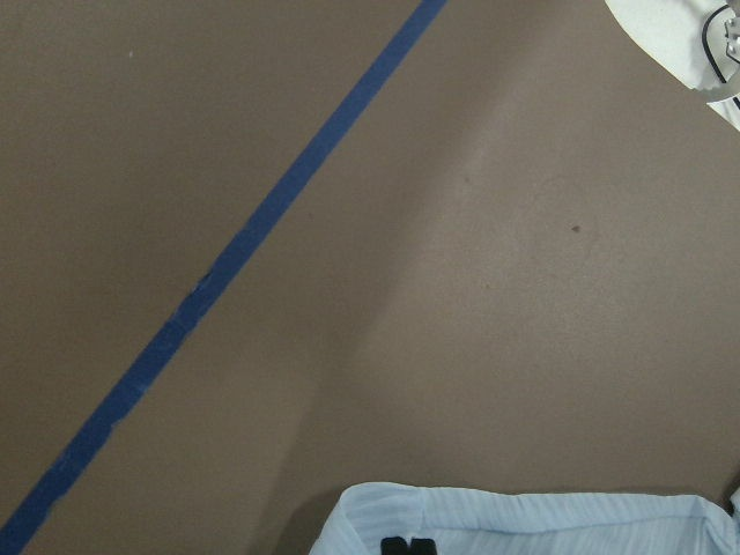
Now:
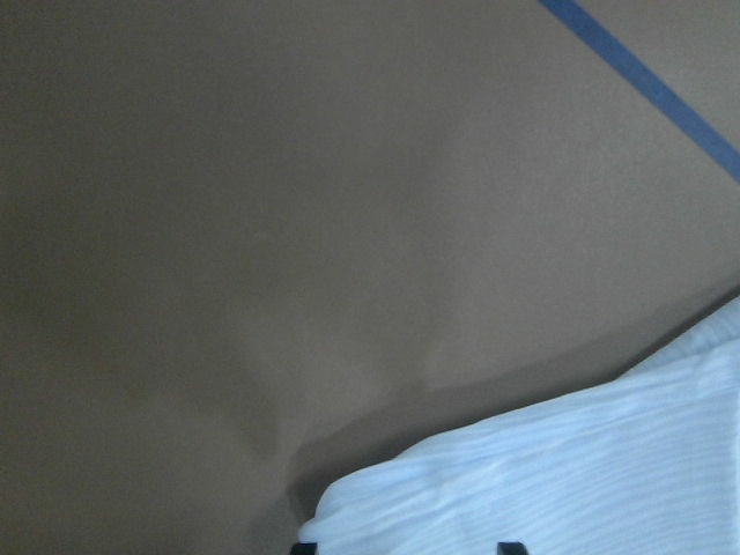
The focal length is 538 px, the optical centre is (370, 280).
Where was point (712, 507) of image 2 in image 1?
out of view
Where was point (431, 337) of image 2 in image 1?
out of view
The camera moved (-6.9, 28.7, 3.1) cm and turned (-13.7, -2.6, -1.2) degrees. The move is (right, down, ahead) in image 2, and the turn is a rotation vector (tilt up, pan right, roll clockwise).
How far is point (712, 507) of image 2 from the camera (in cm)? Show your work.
Match in image 1: out of view, so can't triangulate
Estimated depth ≈ 22.9 cm
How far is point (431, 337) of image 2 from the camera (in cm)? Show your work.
Match in image 1: out of view, so can't triangulate
Estimated depth ≈ 19.9 cm
